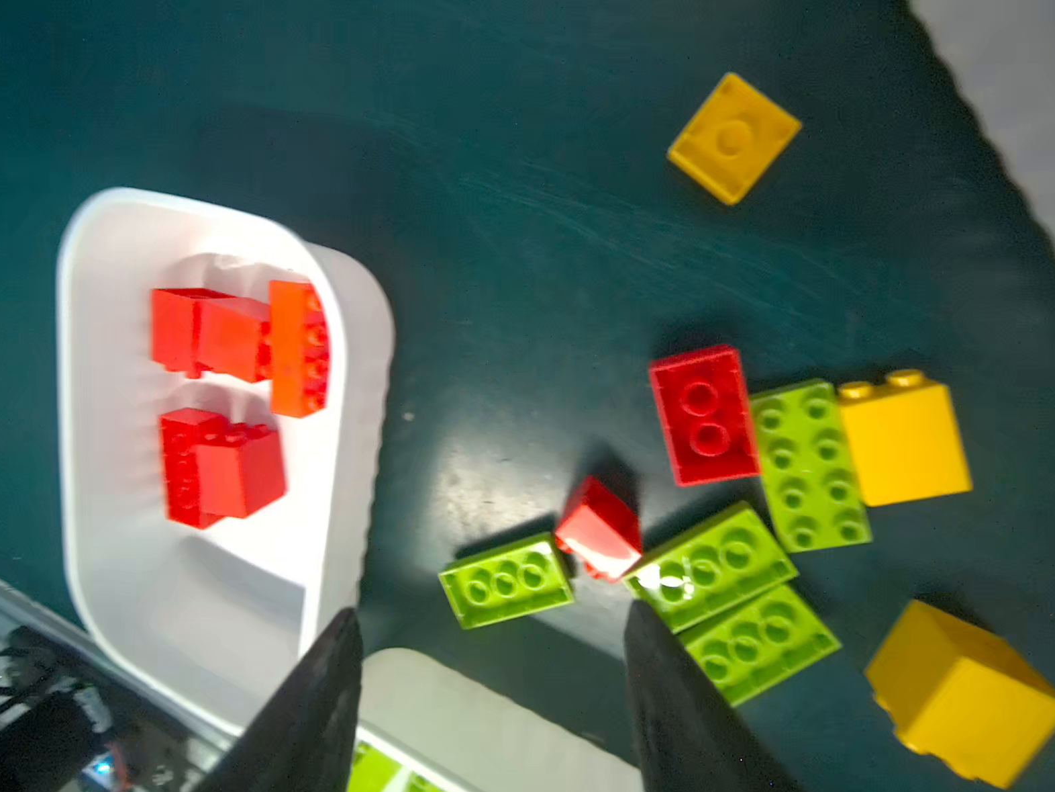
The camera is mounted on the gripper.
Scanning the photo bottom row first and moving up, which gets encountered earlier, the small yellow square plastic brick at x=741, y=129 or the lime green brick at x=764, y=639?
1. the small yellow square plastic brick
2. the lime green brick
2

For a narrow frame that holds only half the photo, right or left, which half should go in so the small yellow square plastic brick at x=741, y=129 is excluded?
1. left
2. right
1

